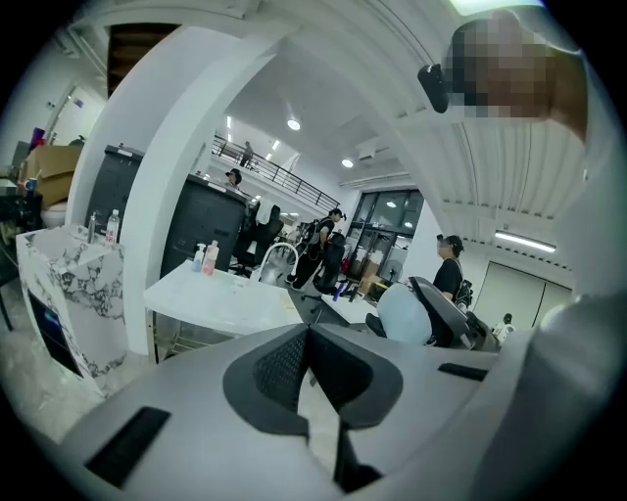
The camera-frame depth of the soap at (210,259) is 2.4 feet.
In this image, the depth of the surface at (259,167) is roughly 18.3 feet.
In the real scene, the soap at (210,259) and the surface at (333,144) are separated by 20.2 feet, point to point.
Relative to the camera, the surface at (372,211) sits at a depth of 20.0 feet.
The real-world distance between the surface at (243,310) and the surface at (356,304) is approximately 3.7 feet.
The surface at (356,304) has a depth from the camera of 4.7 feet.
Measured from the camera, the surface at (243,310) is 2.1 feet away.
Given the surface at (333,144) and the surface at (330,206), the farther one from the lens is the surface at (330,206).
